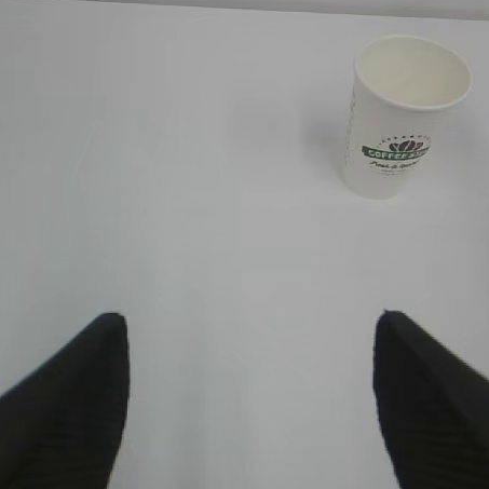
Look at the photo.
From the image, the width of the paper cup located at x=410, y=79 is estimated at 0.075 meters.
